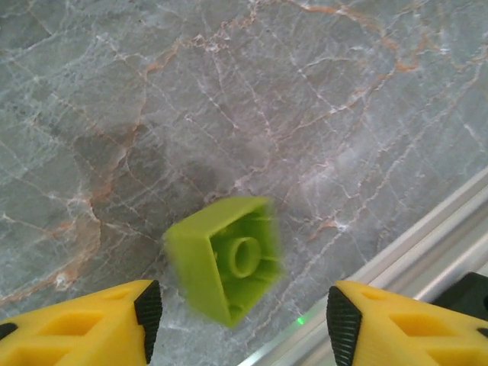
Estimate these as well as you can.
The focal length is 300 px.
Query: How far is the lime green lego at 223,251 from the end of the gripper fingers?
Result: about 16 mm
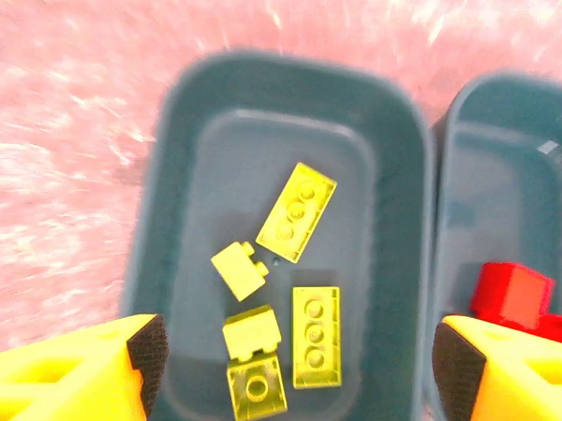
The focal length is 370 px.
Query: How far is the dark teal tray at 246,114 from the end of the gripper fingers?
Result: about 205 mm
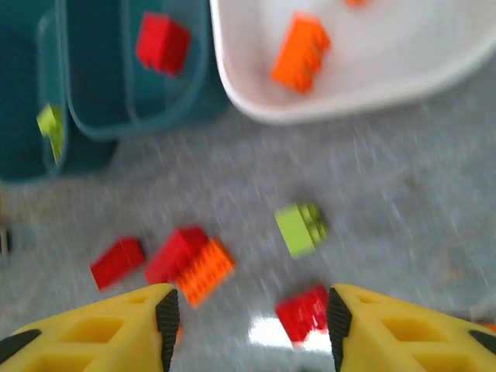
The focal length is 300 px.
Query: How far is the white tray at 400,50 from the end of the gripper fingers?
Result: about 198 mm
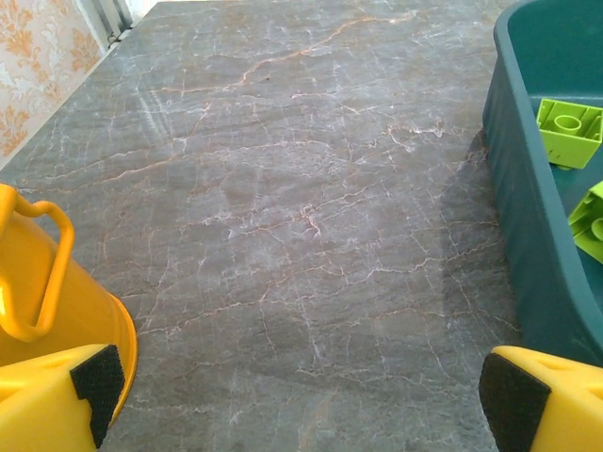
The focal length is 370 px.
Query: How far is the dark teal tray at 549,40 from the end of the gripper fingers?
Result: about 244 mm
